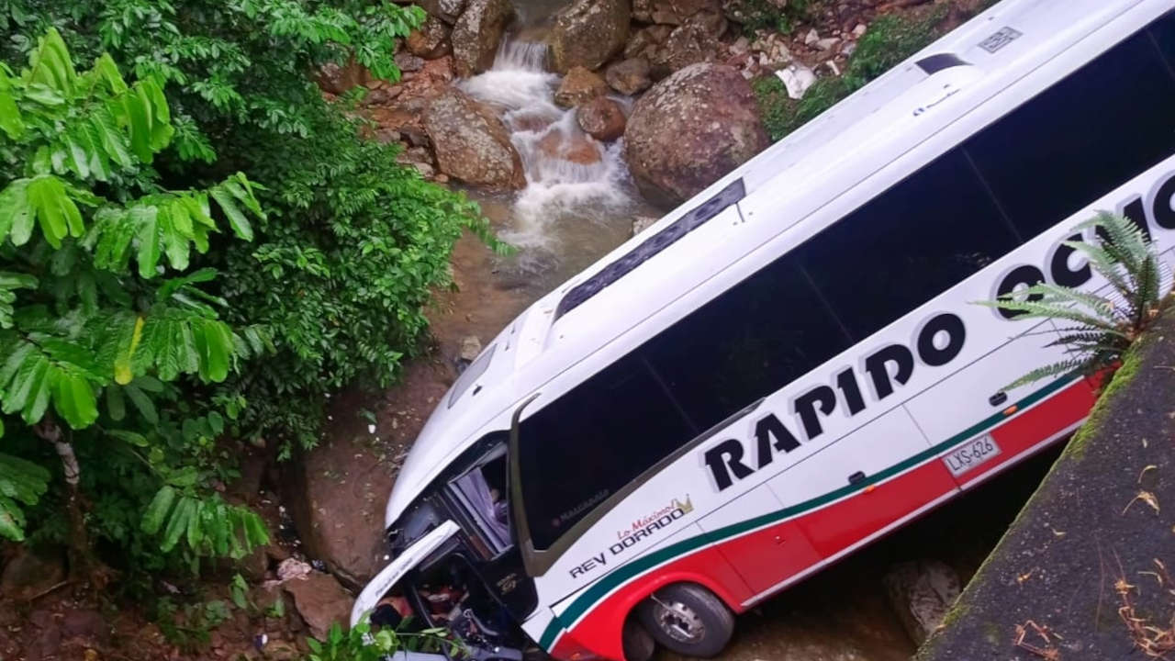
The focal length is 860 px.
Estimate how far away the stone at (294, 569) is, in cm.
602.0
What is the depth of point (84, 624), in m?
4.43
